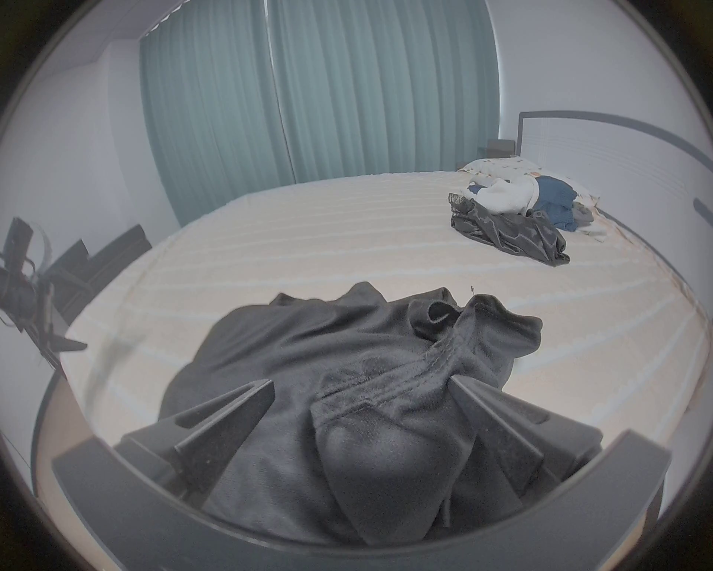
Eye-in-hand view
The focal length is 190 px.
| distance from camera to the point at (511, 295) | 20 cm. |
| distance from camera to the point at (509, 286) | 22 cm. |
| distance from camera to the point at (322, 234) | 40 cm. |
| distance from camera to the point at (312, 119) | 116 cm. |
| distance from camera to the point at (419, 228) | 38 cm. |
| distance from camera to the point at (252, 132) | 120 cm. |
